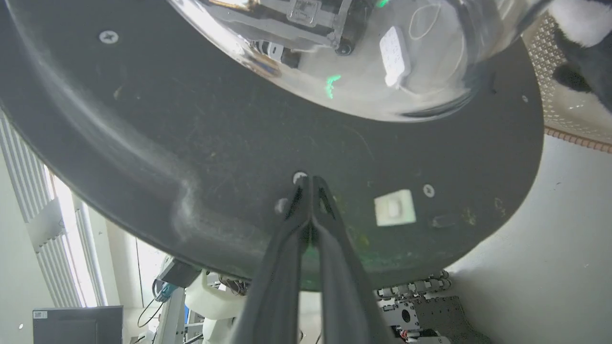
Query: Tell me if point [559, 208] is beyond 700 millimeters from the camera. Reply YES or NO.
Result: NO
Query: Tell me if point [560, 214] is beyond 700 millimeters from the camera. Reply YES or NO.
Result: NO
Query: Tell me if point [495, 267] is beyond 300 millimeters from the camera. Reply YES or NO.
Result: YES
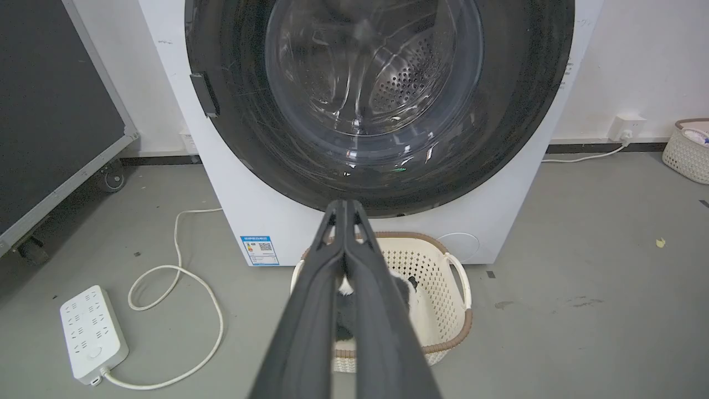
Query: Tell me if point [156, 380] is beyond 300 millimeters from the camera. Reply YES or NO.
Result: YES
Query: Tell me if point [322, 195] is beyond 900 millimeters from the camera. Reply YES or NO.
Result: NO
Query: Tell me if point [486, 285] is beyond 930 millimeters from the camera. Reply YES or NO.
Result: NO
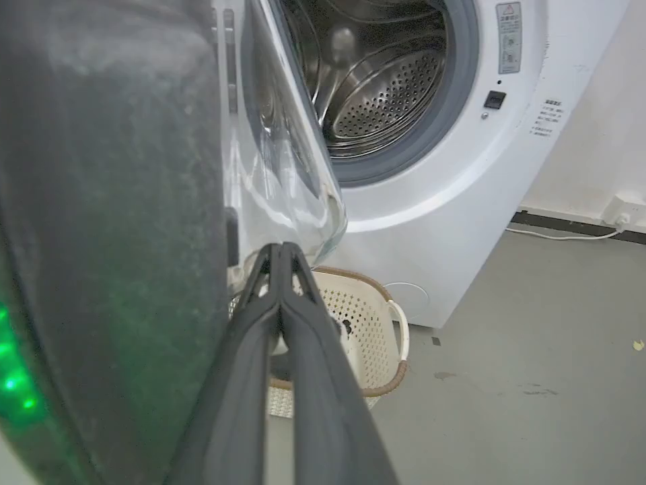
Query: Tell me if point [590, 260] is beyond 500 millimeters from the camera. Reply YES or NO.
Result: YES
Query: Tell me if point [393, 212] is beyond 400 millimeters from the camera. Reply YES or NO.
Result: YES
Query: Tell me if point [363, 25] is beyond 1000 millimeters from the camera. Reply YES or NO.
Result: NO
